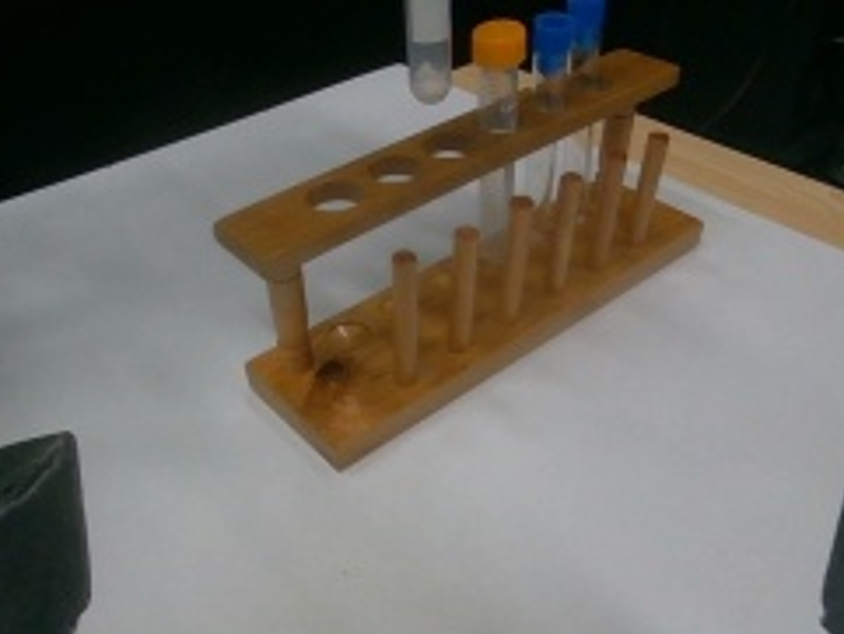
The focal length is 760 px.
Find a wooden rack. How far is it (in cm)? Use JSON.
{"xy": [355, 376], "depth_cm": 32.1}
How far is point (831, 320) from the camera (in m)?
0.353
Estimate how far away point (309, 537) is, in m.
0.281
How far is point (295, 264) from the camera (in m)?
0.273
